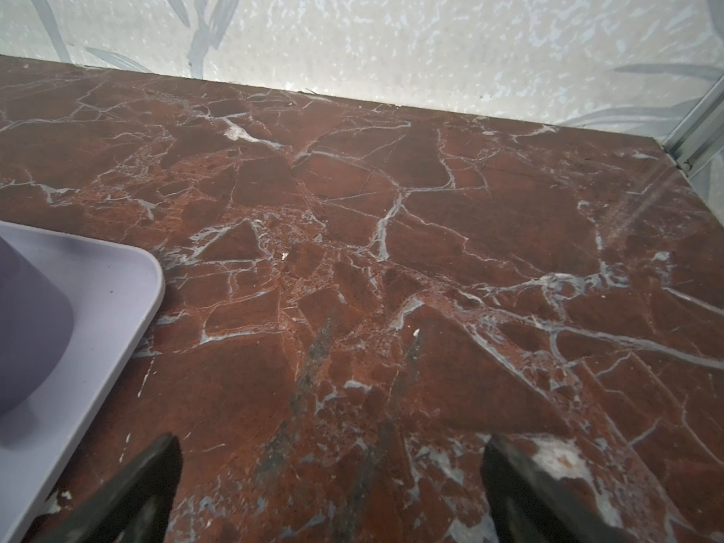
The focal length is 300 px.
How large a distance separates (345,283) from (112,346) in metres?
0.14

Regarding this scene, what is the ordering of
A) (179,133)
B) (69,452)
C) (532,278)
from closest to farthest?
1. (69,452)
2. (532,278)
3. (179,133)

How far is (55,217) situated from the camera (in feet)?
0.69

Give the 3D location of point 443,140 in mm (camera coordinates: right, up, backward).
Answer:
(81, 126, -327)

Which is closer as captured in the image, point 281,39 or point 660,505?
point 660,505

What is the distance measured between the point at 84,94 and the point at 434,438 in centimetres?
47.7

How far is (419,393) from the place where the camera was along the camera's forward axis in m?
0.17

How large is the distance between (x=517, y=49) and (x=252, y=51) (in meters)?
0.31

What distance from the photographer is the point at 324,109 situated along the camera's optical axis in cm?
34.3

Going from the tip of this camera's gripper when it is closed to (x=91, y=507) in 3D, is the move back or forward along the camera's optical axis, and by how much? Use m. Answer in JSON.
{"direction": "back", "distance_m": 0.034}

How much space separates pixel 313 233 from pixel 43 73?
430 millimetres

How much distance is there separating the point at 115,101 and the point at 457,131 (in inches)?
15.05

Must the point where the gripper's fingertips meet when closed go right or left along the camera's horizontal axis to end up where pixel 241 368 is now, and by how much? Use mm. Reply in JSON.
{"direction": "left", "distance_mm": 55}

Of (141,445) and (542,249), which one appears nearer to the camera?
(141,445)

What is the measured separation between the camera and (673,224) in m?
0.28

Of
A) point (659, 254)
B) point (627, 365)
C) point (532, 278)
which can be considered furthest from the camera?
point (659, 254)

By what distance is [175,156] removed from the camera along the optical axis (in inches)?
10.59

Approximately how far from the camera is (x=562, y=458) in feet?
0.53

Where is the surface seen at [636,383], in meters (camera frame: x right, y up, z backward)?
(0.153, -0.059, -0.192)

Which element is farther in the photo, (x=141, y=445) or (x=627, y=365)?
(x=627, y=365)

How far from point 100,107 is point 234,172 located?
197 mm

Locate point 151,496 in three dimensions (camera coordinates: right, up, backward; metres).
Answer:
(-0.054, -0.054, -0.072)

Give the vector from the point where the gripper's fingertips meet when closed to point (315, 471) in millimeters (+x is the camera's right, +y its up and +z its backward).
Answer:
(-10, -37, -48)

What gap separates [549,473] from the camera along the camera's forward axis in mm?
157

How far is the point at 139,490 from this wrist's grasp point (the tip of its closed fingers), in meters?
0.05

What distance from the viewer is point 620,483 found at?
0.16 m

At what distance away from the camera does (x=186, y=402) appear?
149mm
